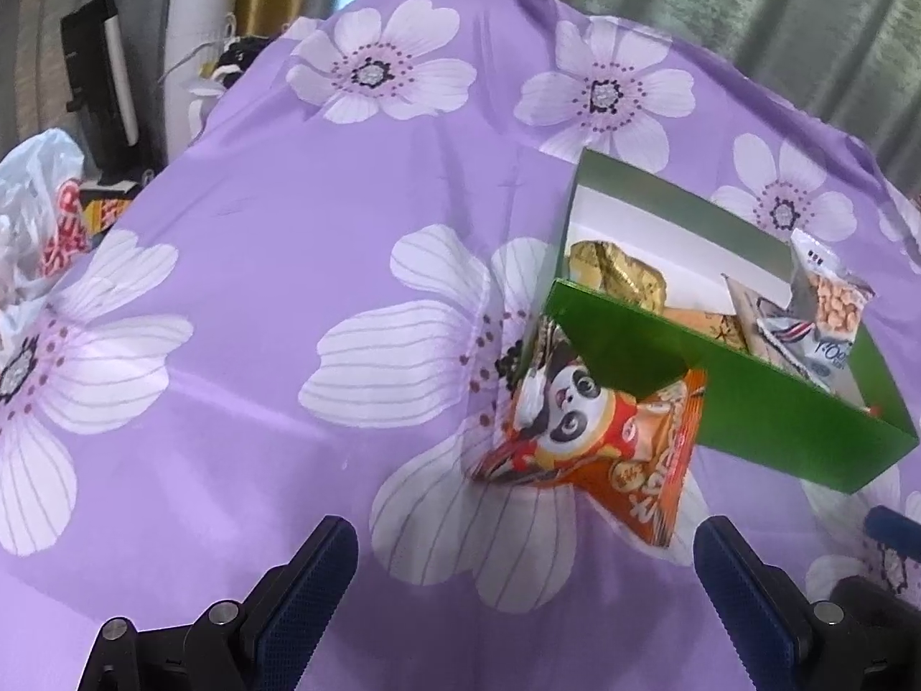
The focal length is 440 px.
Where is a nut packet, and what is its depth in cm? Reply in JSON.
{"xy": [812, 334], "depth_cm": 20.8}
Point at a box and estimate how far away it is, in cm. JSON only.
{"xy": [772, 418], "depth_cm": 21.8}
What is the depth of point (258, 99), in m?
0.306
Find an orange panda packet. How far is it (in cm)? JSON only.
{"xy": [568, 431], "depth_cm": 16.7}
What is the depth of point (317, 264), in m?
0.233
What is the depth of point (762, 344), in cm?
22.4
